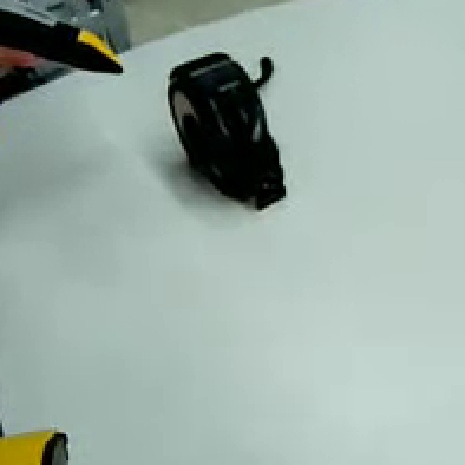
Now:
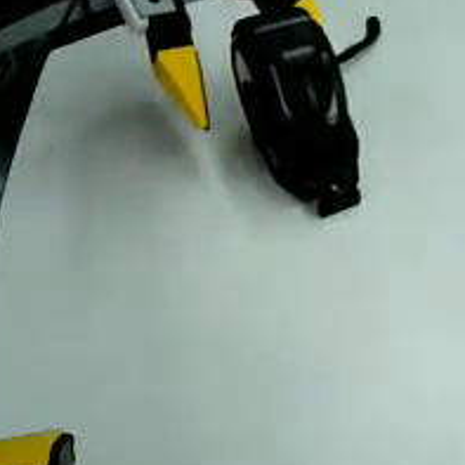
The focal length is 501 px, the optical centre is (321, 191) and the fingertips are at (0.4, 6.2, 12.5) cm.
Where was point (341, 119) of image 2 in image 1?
[263, 135]
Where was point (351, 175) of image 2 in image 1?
[277, 175]
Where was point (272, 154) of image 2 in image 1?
[214, 168]
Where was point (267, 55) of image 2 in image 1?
[207, 91]
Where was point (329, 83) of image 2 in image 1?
[254, 107]
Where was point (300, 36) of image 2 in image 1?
[228, 74]
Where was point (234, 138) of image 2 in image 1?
[173, 164]
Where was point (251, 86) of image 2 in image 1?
[192, 117]
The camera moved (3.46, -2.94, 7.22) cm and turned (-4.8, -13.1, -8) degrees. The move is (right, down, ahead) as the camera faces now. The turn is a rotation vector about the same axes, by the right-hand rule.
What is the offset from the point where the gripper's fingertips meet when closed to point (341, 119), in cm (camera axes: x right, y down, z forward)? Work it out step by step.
Match in image 1: (263, 135)
Lens distortion: small
Corrected for the turn = (263, 135) rotated by (4.8, 13.1, 8) degrees = (389, 92)
Disparity in x = 389 - 341 = 48 px
Pixels from centre = 389 - 321 = 68 px
Depth = (focal length * move right - pixels from centre * move ahead) / disparity = (501 * 3.46 - 68 * 7.22) / 48 = (1733.46 - 490.96) / 48 = 1242.5 / 48 = 25.9 cm
Right of the camera = (x - centre x) * depth / focal length = (341 - 321) * 25.9 / 501 = 1.0 cm
Down from the camera = (y - centre y) * depth / focal length = (119 - 191) * 25.9 / 501 = -3.7 cm
Offset = (right, down, depth) - fingertips = (1.0, -3.7, 25.9) - (0.4, 6.2, 12.5) = (0.6, -9.9, 13.4) cm
Between the fingers? no
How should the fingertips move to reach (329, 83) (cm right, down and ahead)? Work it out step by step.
Match in image 1: (254, 107)
Lens distortion: small
Corrected for the turn = (254, 107) rotated by (4.8, 13.1, 8) degrees = (384, 63)
Disparity in x = 384 - 329 = 55 px
Pixels from centre = 384 - 321 = 63 px
Depth = (focal length * move right - pixels from centre * move ahead) / disparity = (501 * 3.46 - 63 * 7.22) / 55 = (1733.46 - 454.86) / 55 = 1278.6 / 55 = 23.2 cm
Right of the camera = (x - centre x) * depth / focal length = (329 - 321) * 23.2 / 501 = 0.4 cm
Down from the camera = (y - centre y) * depth / focal length = (83 - 191) * 23.2 / 501 = -5.0 cm
Offset = (right, down, depth) - fingertips = (0.4, -5.0, 23.2) - (0.4, 6.2, 12.5) = (0.0, -11.2, 10.7) cm
Between the fingers? no
